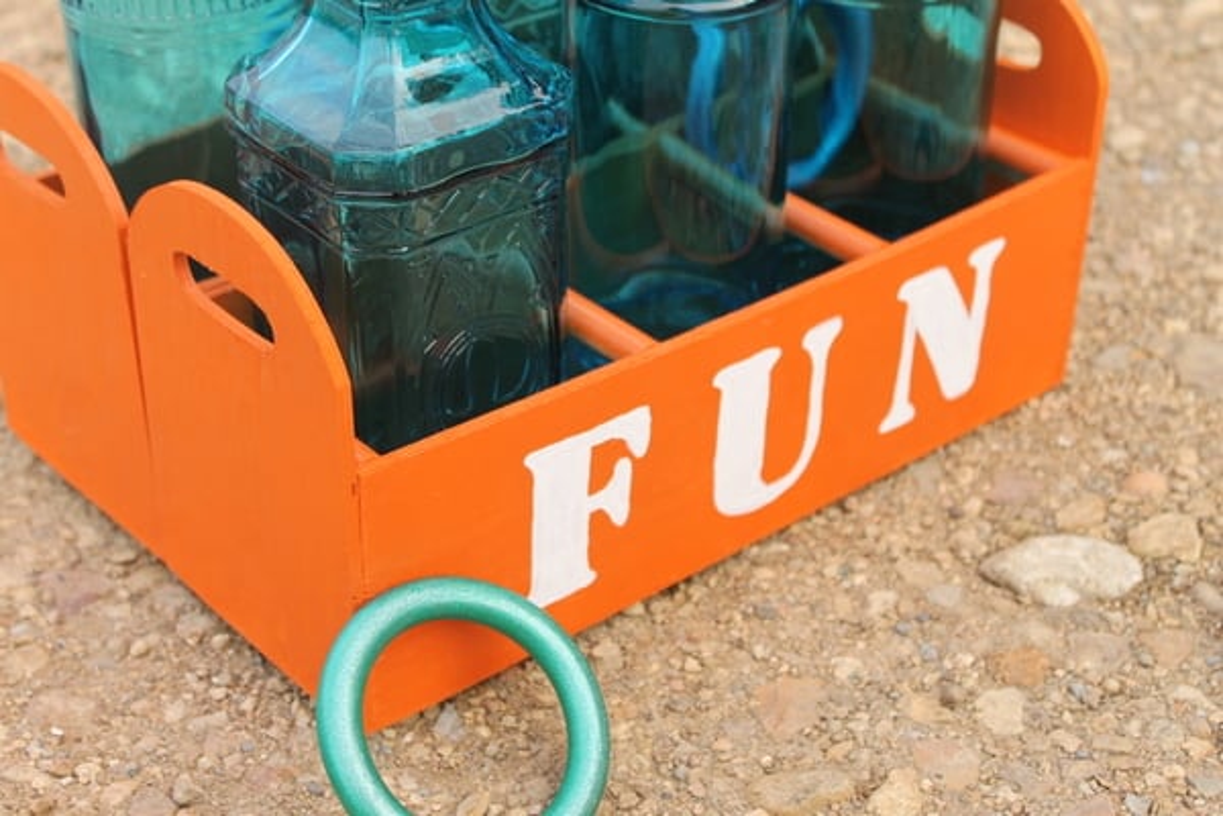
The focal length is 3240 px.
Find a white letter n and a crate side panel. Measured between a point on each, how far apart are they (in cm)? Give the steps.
White letter n: at (942, 331), depth ≈ 121.2 cm
Crate side panel: at (716, 433), depth ≈ 114.5 cm
Gap in the image plane ≈ 9.5 cm
Depth gap = 121.2 − 114.5 = 6.7 cm
Total distance = √(gap in the image plane² + depth gap²) = √(9.5² + 6.7²) = 11.6 cm
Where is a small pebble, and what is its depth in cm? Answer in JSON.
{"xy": [1065, 570], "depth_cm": 119.1}
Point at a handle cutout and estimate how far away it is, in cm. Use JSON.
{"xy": [229, 302], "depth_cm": 111.5}
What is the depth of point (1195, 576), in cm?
119.0
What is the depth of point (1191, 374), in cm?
130.8
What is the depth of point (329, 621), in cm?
107.6
